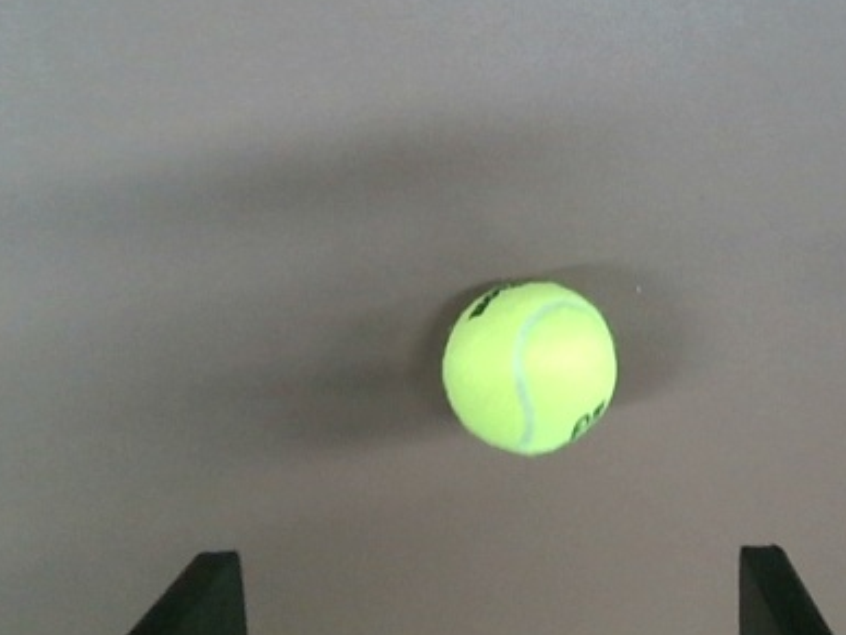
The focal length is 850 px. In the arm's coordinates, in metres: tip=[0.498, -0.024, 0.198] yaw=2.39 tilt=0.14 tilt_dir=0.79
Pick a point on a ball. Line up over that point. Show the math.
Ball: at (533, 369)
Going straight down, the gripper lands at: (518, 285)
Offset right in the picture: about 0.006 m
Offset up in the picture: about -0.025 m
Picture right, in the arm's axes = (cos(yaw), sin(yaw)) = (cos(2.39), sin(2.39)) = (-0.731, 0.683)
Picture up, in the arm's axes = (-sin(yaw), cos(yaw)) = (-0.683, -0.731)
Move = offset right * picture right + offset up * picture up = 0.006 * (-0.731, 0.683) + (-0.025) * (-0.683, -0.731) = (0.013, 0.022) m
New position = tip + move = (0.498, -0.024) + (0.013, 0.022) = (0.511, -0.002) m
Length of the move = sqrt(0.013^2 + 0.022^2) = 0.026 m
Lined up before the move (within 0.02 m)? 0.026 >= 0.02, so no
